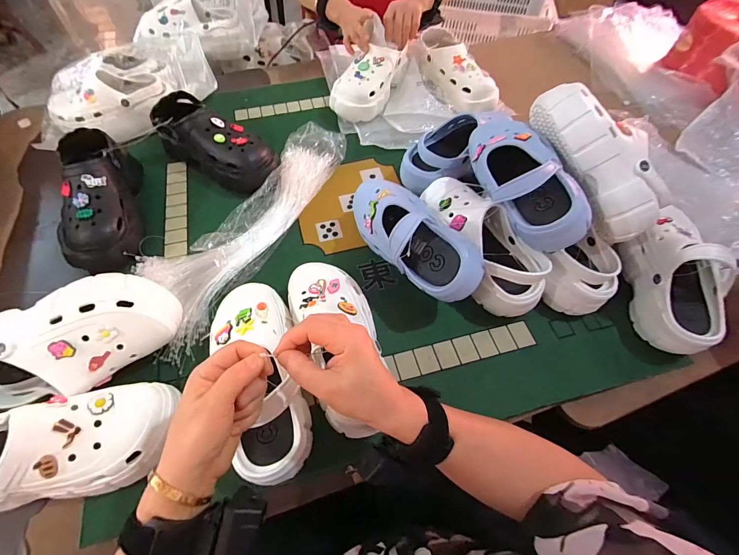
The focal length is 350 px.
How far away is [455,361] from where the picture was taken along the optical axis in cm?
51.7

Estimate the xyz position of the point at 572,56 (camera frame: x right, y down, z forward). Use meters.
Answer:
(0.565, -0.616, 0.963)

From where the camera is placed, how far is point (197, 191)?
669 mm

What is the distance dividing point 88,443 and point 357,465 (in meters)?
0.304

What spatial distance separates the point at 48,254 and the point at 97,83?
1.179 ft

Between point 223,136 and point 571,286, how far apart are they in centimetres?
63.7

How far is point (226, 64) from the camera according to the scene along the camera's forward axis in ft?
3.151

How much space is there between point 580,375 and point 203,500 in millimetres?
519

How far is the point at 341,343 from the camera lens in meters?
0.298

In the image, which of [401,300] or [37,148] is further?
[37,148]

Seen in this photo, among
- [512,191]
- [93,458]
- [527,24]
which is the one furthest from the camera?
[527,24]

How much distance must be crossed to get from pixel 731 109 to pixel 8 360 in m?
1.353

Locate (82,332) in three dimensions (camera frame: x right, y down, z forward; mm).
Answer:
(-357, 68, 423)

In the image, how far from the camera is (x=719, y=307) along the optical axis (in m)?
0.496

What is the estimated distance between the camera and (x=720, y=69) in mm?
763

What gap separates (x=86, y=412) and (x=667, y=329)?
764 mm

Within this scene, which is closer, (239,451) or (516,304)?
(239,451)

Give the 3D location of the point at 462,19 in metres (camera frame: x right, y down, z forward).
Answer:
(0.485, -1.346, 1.784)

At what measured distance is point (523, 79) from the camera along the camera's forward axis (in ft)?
3.940

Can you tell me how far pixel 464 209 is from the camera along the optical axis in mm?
541

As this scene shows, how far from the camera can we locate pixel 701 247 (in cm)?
46.9

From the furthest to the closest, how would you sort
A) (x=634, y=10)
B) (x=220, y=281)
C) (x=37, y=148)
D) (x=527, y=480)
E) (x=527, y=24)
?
(x=527, y=24), (x=634, y=10), (x=37, y=148), (x=220, y=281), (x=527, y=480)

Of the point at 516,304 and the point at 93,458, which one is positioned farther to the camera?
the point at 516,304
